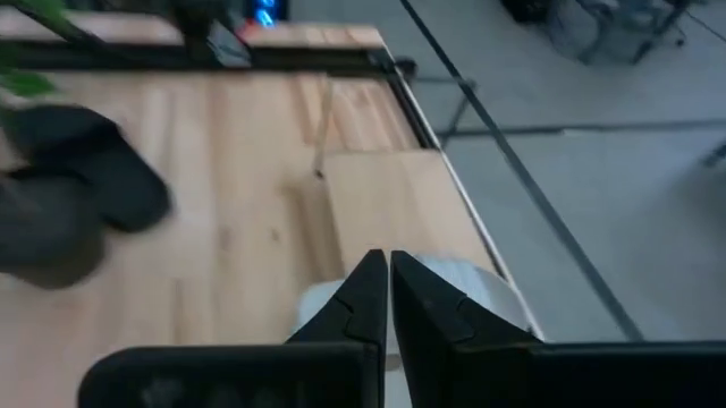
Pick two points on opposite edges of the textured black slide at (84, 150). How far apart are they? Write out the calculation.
Real size ≈ 23.3 cm
Edge pixels: (31, 107), (164, 216)
Apparent size = √((164 − 31)² + (216 − 107)²) = 172 px
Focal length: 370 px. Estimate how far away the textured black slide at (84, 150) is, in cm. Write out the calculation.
Depth = focal length × real size ÷ apparent size = 370 × 23.3 ÷ 172 = 50.1 cm
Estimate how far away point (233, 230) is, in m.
0.498
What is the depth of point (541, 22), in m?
3.367
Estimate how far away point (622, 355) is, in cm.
3.6
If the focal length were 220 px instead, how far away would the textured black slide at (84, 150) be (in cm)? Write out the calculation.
Depth = focal length × real size ÷ apparent size = 220 × 23.3 ÷ 172 = 29.8 cm
